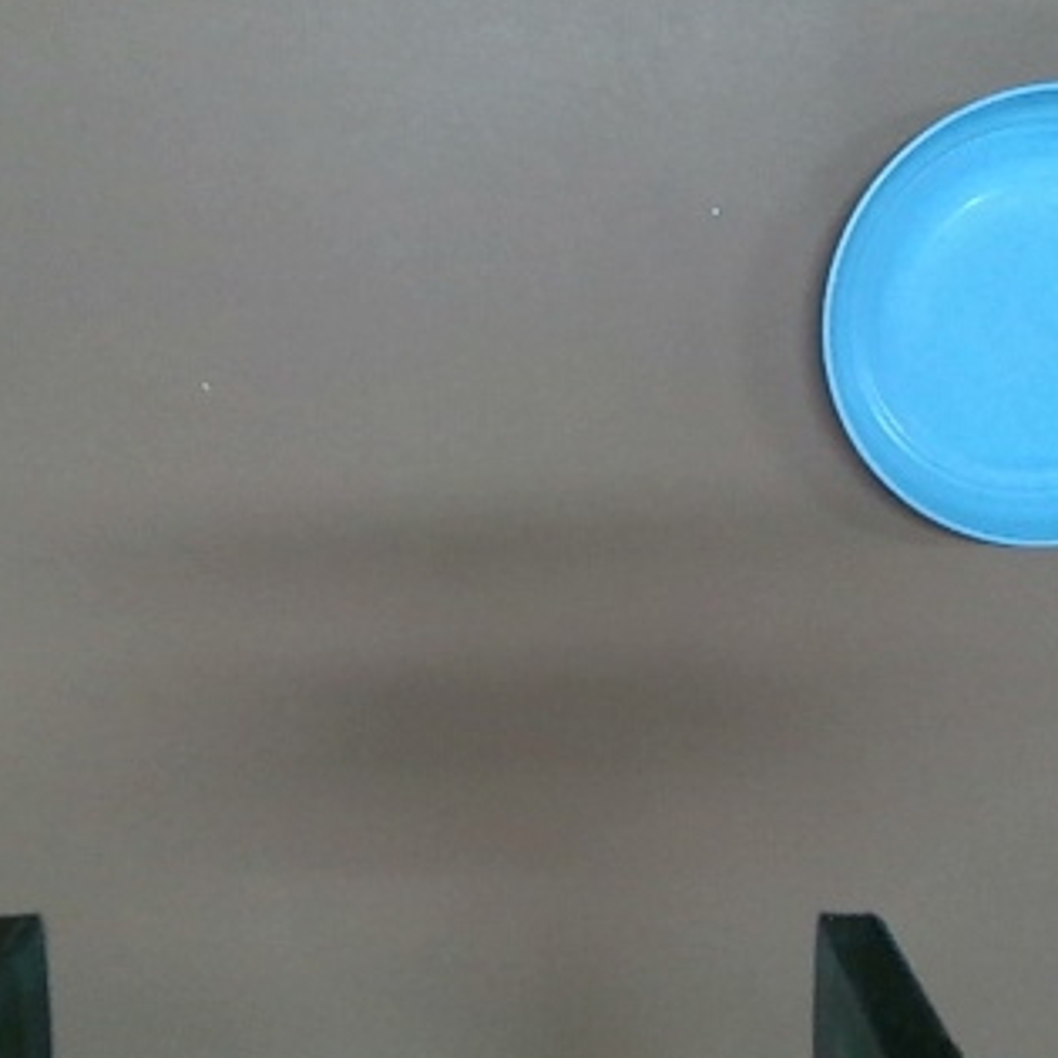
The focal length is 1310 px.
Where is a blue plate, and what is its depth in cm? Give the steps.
Location: (1056, 283)
Opposite edges: (1054, 85), (1054, 542)
Size in pixels = 542 - 85 = 457 px
Actual size: about 19.5 cm
Depth = focal length * actual size / size in pixels = 1310 * 19.5 / 457 = 55.9 cm
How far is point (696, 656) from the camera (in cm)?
60.2
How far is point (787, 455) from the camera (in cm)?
58.5
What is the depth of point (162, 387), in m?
0.582
